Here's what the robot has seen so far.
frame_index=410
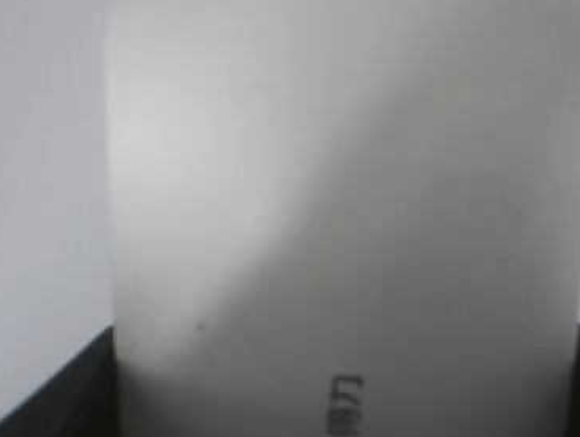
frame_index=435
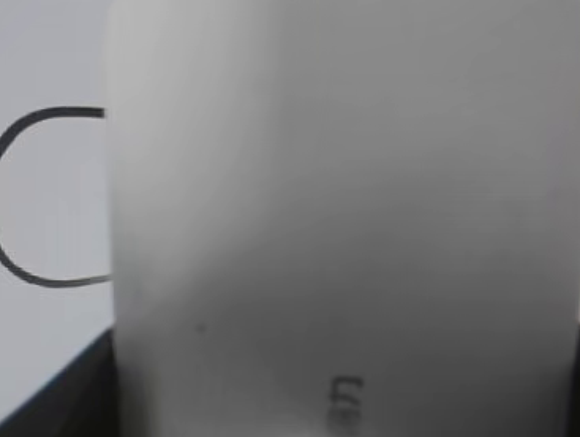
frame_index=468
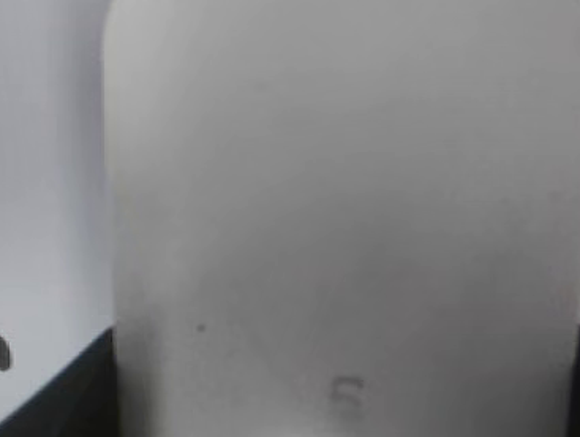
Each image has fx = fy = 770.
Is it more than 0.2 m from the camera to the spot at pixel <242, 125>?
No.
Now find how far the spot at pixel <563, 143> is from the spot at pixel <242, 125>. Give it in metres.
0.039
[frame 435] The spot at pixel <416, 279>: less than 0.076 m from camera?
No.
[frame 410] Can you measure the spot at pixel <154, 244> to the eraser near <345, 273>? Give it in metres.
0.024
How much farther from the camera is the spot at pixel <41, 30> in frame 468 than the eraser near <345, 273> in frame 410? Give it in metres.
0.037
